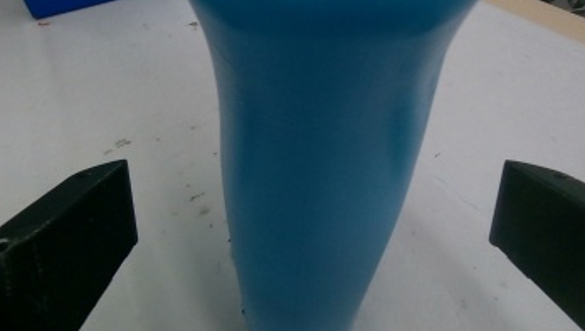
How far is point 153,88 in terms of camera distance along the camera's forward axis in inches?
9.89

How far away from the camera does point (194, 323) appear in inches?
5.95

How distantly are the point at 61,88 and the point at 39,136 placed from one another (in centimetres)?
5.0

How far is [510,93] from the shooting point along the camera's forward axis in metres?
0.25

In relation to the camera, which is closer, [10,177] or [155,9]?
[10,177]

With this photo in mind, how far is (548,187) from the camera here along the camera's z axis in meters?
0.08

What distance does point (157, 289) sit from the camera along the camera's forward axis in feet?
0.52

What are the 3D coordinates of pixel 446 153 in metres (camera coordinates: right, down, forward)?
(0.089, -0.007, 0.214)

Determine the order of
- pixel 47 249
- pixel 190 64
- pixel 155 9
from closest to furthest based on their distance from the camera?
pixel 47 249
pixel 190 64
pixel 155 9

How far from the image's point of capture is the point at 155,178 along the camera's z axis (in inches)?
7.83

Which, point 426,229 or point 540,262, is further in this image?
point 426,229

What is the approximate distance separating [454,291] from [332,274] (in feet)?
0.30

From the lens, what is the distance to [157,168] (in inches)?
8.01

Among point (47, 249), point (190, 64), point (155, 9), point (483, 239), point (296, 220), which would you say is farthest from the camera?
point (155, 9)

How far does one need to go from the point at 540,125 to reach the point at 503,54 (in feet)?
0.26

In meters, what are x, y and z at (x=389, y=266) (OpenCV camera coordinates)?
(0.044, 0.046, 0.169)

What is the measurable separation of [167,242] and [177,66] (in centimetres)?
14.9

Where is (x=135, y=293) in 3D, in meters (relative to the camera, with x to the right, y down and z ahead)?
(-0.069, 0.056, 0.158)

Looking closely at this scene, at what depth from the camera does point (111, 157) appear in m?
0.21

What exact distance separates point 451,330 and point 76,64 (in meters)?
0.29

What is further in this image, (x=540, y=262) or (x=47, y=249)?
(x=540, y=262)

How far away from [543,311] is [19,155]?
0.28 metres

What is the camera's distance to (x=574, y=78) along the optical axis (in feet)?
0.86
